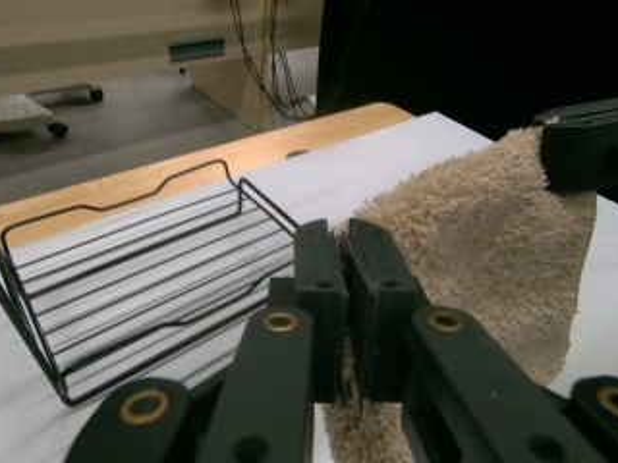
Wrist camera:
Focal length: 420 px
When you look at this picture and think about how far things are from the camera, which would you say is nearer, point 112,43 or the cloth at 466,242?
cloth at 466,242
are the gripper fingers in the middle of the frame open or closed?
They're closed, or very nearly so.
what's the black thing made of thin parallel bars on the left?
a wire rack
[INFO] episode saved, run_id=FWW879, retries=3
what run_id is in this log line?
The run_id is FWW879.
Guess how far point 423,267 is from the lens. [millimeters] Digits only.
130
Depth order question: does point 385,348 come after point 541,354 going away from the camera? Reply YES or NO.
NO
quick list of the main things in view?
wire rack, beige towel, black grippers, table, white sheet, cables
